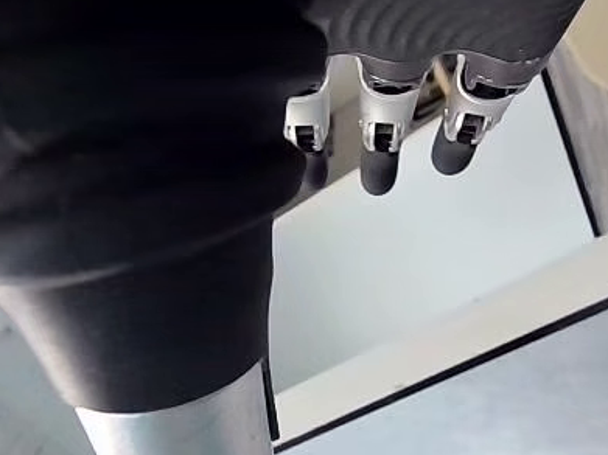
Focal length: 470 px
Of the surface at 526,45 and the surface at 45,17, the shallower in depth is the surface at 45,17.
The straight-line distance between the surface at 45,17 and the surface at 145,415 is 5.1cm.
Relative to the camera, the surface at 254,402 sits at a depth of 7.3cm.
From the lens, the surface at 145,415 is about 6.6cm away.
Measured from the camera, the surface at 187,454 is 6.7cm away.
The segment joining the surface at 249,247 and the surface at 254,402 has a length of 2.7cm.
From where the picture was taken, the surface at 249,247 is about 6.6cm away.
